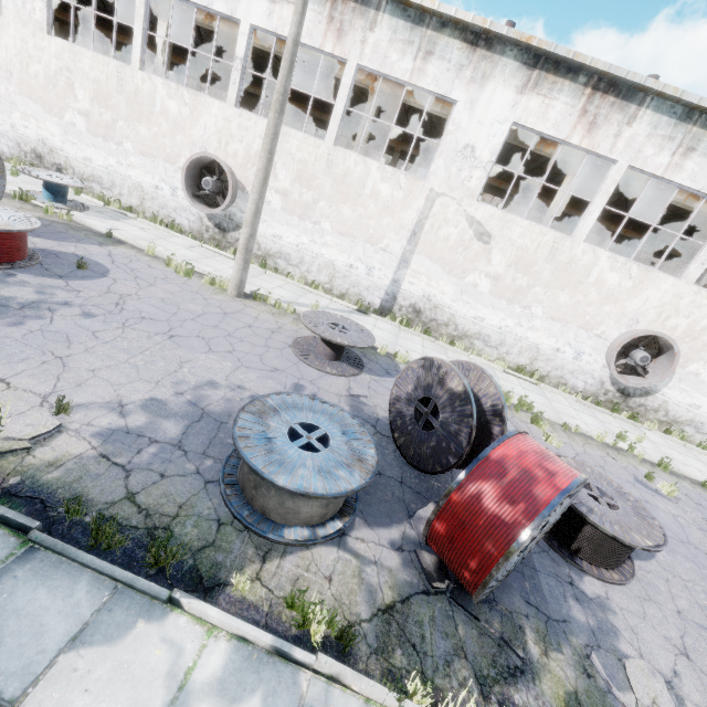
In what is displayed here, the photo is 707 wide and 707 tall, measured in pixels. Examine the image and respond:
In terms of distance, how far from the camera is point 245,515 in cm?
447

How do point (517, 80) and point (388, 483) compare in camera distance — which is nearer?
point (388, 483)

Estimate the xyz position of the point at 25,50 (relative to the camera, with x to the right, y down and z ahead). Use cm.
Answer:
(-1321, -1223, 1426)

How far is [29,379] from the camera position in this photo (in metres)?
5.27

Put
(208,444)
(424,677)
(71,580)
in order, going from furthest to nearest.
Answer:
(208,444), (424,677), (71,580)

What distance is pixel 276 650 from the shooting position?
10.9 feet

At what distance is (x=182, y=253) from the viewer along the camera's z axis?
13211 millimetres

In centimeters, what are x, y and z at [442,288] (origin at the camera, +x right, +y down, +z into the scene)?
(358, -260, 1424)

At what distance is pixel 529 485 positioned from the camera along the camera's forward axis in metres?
3.93

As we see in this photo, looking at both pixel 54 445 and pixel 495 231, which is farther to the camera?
pixel 495 231

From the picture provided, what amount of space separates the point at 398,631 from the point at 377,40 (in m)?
15.9

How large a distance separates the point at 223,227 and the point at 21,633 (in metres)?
14.8

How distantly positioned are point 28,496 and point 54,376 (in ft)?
7.73

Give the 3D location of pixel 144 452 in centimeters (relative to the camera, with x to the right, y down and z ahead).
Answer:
(-287, 135, 484)

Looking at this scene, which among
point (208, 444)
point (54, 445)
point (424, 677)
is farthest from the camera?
point (208, 444)

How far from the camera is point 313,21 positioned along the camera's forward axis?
12.1m

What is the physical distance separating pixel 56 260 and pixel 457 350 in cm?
1311

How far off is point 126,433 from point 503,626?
5.57 meters

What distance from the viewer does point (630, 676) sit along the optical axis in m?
4.36

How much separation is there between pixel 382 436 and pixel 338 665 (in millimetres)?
4107

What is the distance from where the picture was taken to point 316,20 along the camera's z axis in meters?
12.1

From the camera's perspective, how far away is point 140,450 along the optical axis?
4859mm

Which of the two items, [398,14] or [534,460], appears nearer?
[534,460]
